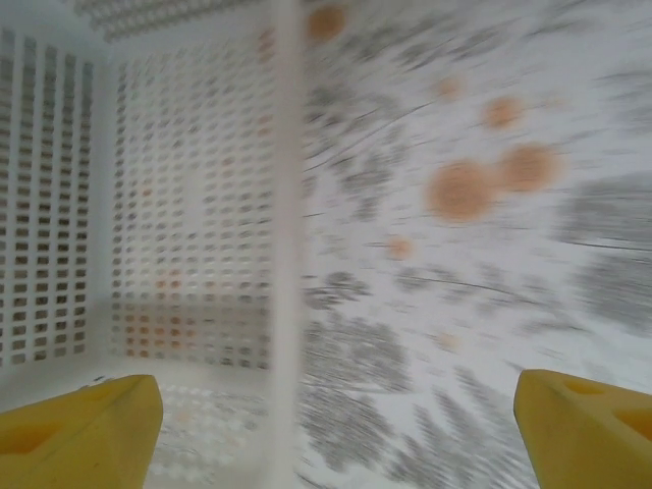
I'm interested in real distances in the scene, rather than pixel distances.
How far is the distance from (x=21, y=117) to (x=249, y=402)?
10.79 inches

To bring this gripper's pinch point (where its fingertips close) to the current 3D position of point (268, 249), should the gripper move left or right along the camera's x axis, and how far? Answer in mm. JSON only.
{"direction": "left", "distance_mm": 47}

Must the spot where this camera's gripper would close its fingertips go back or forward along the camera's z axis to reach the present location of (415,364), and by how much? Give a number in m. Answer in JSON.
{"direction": "forward", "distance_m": 0.163}

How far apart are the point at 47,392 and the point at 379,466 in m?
0.245

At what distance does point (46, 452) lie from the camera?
0.197 feet

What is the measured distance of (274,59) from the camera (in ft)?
0.990

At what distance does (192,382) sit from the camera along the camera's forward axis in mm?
313

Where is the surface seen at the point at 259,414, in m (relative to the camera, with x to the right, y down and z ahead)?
(-0.052, 0.125, 0.292)

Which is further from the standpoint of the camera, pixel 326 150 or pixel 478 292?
pixel 326 150

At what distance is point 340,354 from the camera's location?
27.3 cm

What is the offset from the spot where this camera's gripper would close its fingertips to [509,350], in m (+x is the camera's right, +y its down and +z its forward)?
(0.107, 0.029, 0.144)

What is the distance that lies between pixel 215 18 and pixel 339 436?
33.0cm

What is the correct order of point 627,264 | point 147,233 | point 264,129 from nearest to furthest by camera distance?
point 627,264, point 264,129, point 147,233

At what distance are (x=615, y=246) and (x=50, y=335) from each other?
397 mm

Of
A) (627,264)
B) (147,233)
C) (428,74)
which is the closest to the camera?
(627,264)

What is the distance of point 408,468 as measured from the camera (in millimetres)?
254

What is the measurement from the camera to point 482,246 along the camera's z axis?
0.808ft

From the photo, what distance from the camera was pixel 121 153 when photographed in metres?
0.347

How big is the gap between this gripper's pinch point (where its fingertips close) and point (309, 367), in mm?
195

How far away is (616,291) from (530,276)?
4.5cm

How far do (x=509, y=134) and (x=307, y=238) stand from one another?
14.9cm

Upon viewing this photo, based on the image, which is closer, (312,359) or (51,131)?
(312,359)

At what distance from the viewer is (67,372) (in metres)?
0.312

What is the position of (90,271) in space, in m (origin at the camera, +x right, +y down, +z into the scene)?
(-0.203, 0.022, 0.333)

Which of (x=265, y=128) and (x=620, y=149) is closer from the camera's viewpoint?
(x=620, y=149)

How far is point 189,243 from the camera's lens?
31.9cm

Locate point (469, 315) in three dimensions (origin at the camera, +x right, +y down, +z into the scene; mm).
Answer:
(87, 44, 247)
